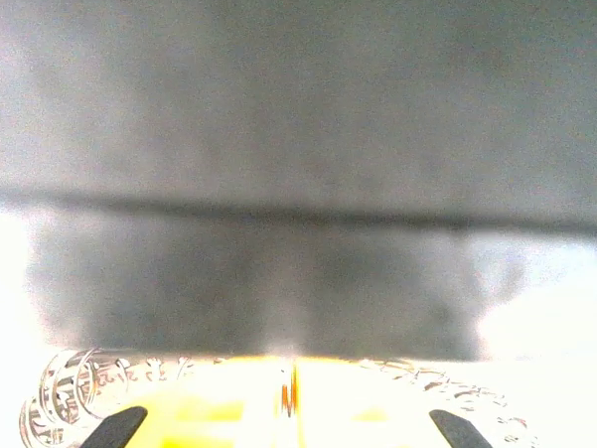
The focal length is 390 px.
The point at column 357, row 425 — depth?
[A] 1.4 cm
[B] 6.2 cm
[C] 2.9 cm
[B]
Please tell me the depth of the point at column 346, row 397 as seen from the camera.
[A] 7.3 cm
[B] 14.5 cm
[A]
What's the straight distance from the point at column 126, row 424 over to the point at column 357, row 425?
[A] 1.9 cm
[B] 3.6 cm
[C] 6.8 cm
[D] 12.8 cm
[B]
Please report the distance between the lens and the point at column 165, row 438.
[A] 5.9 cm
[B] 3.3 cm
[A]
